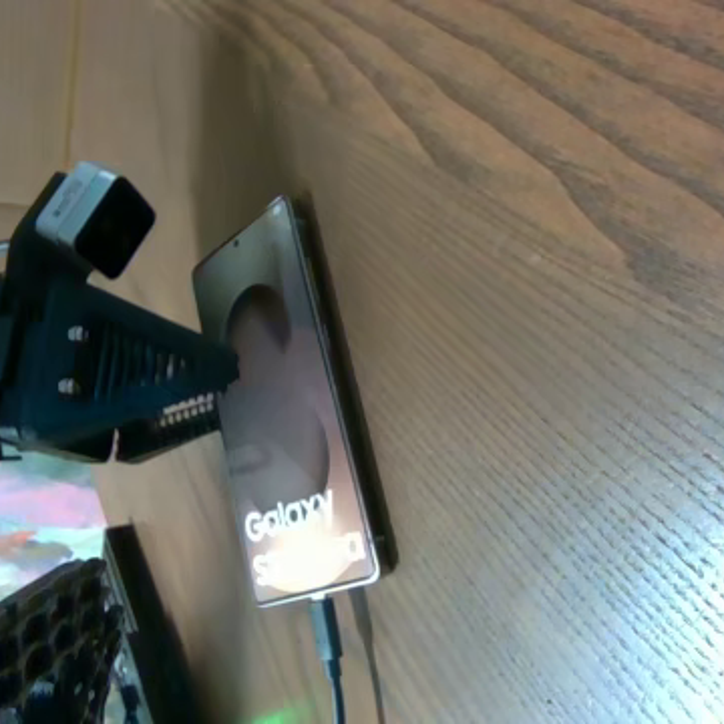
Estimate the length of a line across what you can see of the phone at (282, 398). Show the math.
Actual span ≈ 16.0 cm
Edge pixels: (243, 231), (328, 591)
Apparent span = √((328 - 243)² + (591 - 231)²) = 370 px
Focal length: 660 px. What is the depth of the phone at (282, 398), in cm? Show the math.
Distance from the camera = focal length × actual span / apparent span = 660 × 16.0 / 370 = 28.5 cm
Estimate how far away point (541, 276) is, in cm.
17.9
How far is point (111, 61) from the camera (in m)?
0.536
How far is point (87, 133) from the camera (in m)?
0.613
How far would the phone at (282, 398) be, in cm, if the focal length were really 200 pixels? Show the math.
Distance from the camera = focal length × actual span / apparent span = 200 × 16.0 / 370 = 8.6 cm
